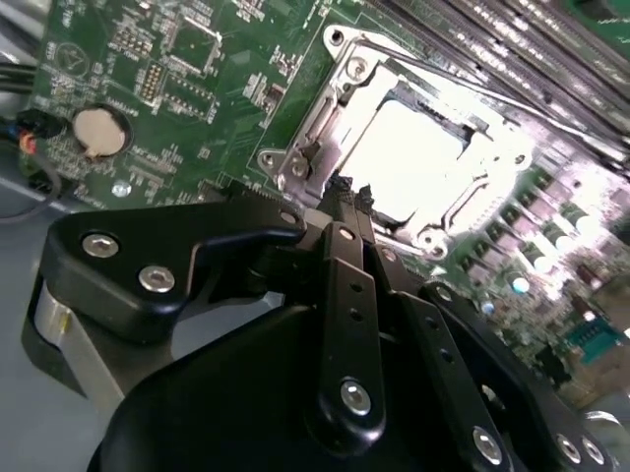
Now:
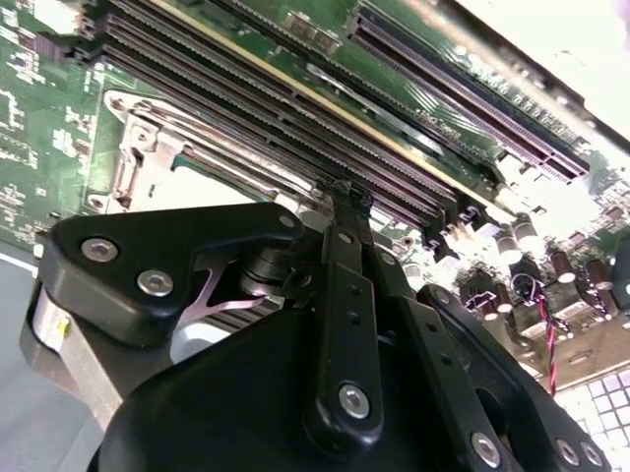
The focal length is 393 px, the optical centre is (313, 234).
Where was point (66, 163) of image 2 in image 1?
[248, 114]
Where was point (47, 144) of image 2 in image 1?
[237, 91]
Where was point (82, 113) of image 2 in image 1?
[289, 53]
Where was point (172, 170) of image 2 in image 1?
[378, 109]
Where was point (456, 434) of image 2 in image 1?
on the gripper
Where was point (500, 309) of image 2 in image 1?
out of view
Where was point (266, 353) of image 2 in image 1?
on the gripper
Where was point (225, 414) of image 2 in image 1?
on the gripper
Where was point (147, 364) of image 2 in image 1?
on the gripper
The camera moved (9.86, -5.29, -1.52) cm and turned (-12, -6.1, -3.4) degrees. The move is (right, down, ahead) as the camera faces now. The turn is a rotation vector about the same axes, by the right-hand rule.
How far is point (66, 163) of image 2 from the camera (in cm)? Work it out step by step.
Same point in image 1: (248, 114)
Lens distortion: small
Without the rotation = (248, 114) rotated by (12, 6.1, 3.4) degrees = (297, 16)
Shift in x = 297 - 66 = 231 px
Pixels from centre = 297 - 313 = -16 px
Depth = (focal length × move right - pixels from centre × move ahead) / shift = (393 × 9.86 - (-16) × (-1.52)) / 231 = (3874.98 - 24.32) / 231 = 3850.66 / 231 = 16.7 cm
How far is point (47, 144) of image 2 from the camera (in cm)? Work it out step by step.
Same point in image 1: (237, 91)
Lens distortion: small
Without the rotation = (237, 91) rotated by (12, 6.1, 3.4) degrees = (286, -12)
Shift in x = 286 - 47 = 239 px
Pixels from centre = 286 - 313 = -27 px
Depth = (focal length × move right - pixels from centre × move ahead) / shift = (393 × 9.86 - (-27) × (-1.52)) / 239 = (3874.98 - 41.04) / 239 = 3833.94 / 239 = 16.0 cm
